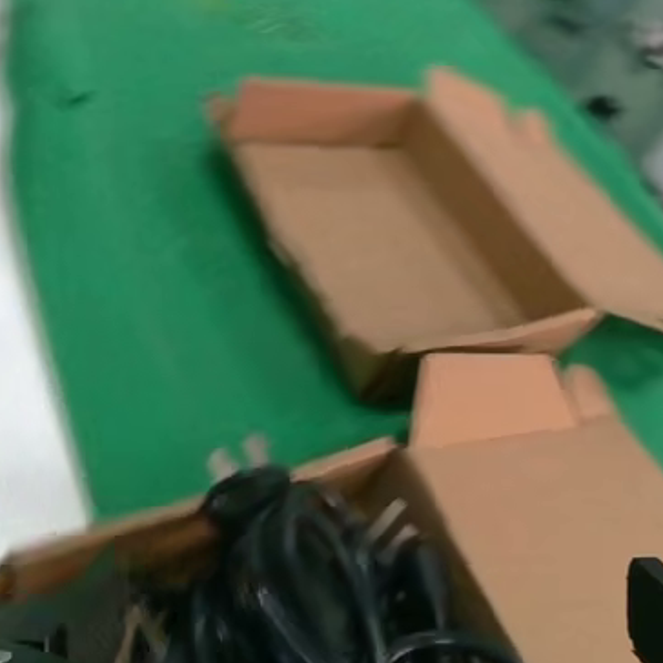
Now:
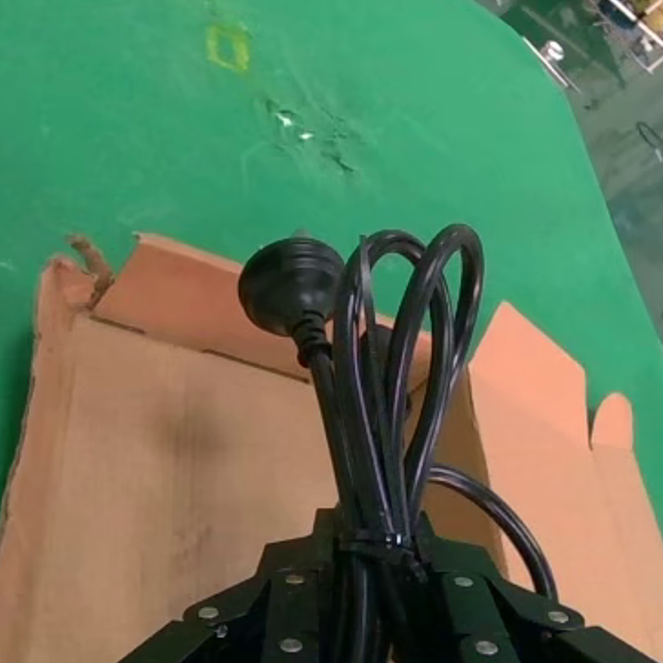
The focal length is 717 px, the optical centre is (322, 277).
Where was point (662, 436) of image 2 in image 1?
[571, 127]
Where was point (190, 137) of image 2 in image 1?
[213, 48]
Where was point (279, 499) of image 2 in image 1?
[364, 196]
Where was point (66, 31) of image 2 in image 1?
[116, 16]
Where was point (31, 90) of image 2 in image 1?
[123, 50]
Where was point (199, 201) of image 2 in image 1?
[239, 78]
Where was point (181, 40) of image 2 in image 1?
out of view
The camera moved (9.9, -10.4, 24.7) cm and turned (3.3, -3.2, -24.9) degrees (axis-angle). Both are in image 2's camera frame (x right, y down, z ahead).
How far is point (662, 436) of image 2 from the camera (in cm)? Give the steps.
Same point in image 1: (571, 127)
Lens distortion: small
With the camera's turn undone = (571, 127) rotated by (-3.3, 3.2, 24.9) degrees = (646, 294)
Disparity in y = 294 − 436 = -142 px
Pixels from centre = 294 − 277 = 17 px
Depth = (focal length × move down − pixels from centre × move ahead) / disparity = (717 × (-10.4) − 17 × 24.7) / (-142) = (-7456.8 − 419.9) / (-142) = -7876.7 / (-142) = 55.5 cm
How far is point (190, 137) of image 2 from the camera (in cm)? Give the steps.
Same point in image 1: (213, 48)
Lens distortion: small
With the camera's turn undone = (213, 48) rotated by (-3.3, 3.2, 24.9) degrees = (349, 77)
Disparity in x = 349 − 190 = 159 px
Pixels from centre = 349 − 322 = 27 px
Depth = (focal length × move right − pixels from centre × move ahead) / disparity = (717 × 9.9 − 27 × 24.7) / 159 = (7098.3 − 666.9) / 159 = 6431.4 / 159 = 40.4 cm
